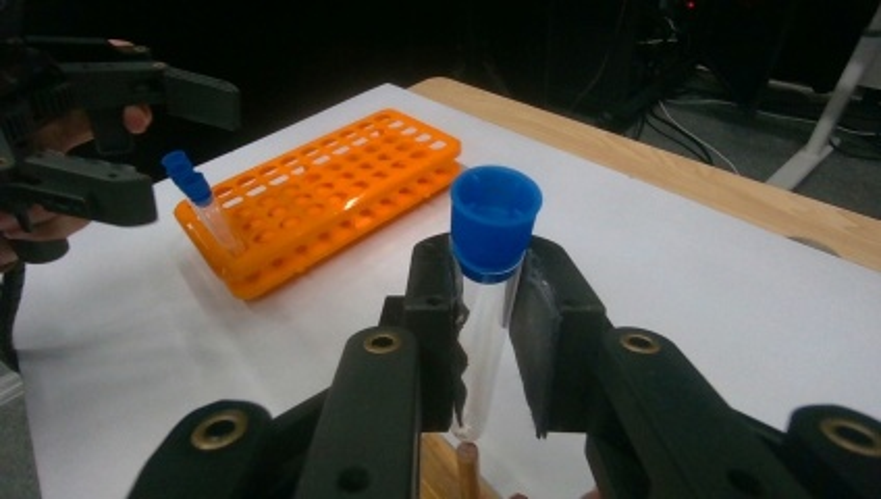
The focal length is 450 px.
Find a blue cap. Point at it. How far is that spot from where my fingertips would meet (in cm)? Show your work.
Where the fingertips would meet: pixel (475, 275), depth ≈ 11.2 cm
Blue cap: pixel (497, 194), depth ≈ 7.8 cm
Forward = object depth - fingertip depth = 7.8 - 11.2 = -3.4 cm
Right of the fingertips ≈ 0.1 cm
Down from the fingertips ≈ -1.6 cm
Straight-line distance = √(forward² + right² + down²) = √((-3.4)² + 0.1² + (-1.6)²) = 3.8 cm
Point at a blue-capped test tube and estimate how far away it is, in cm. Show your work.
Position in the image: (188, 179)
Opposite edges: (169, 153), (241, 252)
Size in pixels = √((241 - 169)² + (252 - 153)²) = 122 px
Physical size ≈ 8.4 cm
Depth = focal length · physical size / size in pixels = 450 · 8.4 / 122 = 31.0 cm
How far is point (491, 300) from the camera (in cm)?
8.6
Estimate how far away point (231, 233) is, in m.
0.34
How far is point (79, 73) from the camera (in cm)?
21.6
